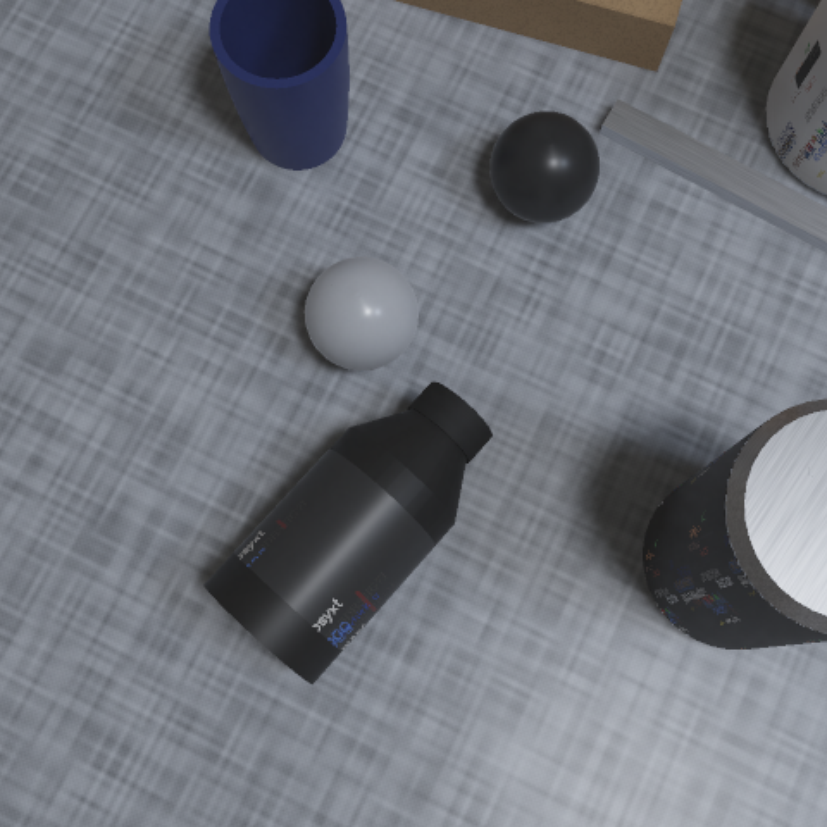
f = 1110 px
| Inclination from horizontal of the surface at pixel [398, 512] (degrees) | 25 deg |
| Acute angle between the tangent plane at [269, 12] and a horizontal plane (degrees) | 88 deg |
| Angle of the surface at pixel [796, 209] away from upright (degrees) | 90 deg |
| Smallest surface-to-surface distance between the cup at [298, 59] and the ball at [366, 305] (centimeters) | 5 cm |
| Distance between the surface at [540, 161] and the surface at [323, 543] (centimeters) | 16 cm |
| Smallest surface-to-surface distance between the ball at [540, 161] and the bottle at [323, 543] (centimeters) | 8 cm |
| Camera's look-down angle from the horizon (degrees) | 76 deg |
